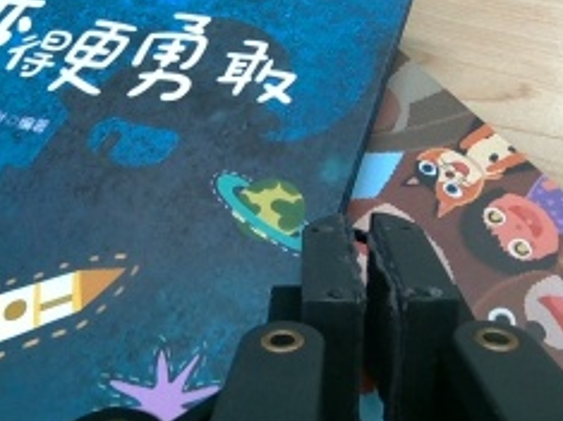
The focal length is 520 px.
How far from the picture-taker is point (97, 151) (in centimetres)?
13.5

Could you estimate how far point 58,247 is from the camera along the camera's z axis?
0.399 feet

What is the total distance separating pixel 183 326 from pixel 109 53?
8.9 cm

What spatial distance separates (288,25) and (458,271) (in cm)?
8.4

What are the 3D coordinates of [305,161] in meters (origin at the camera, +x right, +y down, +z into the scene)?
(0.006, -0.011, 0.123)

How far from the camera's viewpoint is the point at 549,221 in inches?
4.47

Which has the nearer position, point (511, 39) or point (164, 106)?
point (164, 106)

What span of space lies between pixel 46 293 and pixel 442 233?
0.088 m

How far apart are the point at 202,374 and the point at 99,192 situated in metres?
0.053

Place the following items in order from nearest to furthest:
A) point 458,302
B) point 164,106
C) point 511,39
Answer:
point 458,302, point 164,106, point 511,39

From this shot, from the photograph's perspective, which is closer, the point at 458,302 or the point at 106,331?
the point at 458,302

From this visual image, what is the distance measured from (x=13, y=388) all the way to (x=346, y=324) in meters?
0.073

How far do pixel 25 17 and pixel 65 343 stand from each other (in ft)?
0.372

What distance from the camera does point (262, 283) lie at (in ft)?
0.355

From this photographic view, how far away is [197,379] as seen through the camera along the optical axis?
0.329 ft

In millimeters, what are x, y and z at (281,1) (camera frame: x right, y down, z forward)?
(0, -62, 156)

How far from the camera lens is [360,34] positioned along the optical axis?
0.143m

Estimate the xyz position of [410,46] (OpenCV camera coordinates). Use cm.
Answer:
(4.5, -5.7, 17.9)

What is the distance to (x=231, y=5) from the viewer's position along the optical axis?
0.518 ft

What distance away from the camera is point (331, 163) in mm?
122

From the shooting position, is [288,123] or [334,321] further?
[288,123]

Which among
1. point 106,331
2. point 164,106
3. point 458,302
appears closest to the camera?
point 458,302

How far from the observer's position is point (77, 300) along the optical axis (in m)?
0.113
